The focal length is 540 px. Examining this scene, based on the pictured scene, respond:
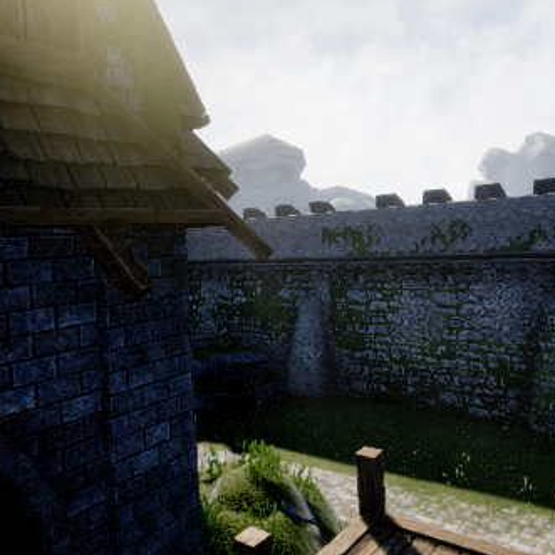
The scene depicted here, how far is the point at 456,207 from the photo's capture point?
25.5 metres

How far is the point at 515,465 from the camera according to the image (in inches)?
792

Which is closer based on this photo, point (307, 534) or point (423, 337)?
point (307, 534)

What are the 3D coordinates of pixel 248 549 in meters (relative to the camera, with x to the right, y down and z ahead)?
(-0.34, 3.20, 6.65)

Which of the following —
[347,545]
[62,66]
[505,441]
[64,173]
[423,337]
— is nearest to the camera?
[64,173]

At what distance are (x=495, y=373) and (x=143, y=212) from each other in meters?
25.1

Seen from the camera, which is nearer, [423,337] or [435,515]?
[435,515]

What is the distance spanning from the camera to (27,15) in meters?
4.01

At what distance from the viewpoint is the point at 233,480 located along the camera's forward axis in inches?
394

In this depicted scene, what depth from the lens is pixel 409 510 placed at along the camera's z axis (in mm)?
17458

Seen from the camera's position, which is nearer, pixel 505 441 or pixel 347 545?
pixel 347 545

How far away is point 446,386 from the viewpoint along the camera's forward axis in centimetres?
2726

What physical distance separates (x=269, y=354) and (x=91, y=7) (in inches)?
1208

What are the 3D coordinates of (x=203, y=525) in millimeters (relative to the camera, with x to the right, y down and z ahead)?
(-1180, 3944, 8969)

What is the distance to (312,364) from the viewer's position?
100 ft

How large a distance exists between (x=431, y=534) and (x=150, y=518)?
5355 millimetres

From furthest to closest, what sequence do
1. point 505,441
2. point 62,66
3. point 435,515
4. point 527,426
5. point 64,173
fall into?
point 527,426 → point 505,441 → point 435,515 → point 62,66 → point 64,173

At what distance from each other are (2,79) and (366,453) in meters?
7.72

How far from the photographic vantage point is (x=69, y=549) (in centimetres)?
406

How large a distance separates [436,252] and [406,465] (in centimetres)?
1037

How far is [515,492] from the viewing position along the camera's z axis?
1817cm

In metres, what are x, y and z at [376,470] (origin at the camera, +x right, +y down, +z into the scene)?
(1.62, 3.11, 9.02)

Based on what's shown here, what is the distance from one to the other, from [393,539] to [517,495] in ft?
37.6
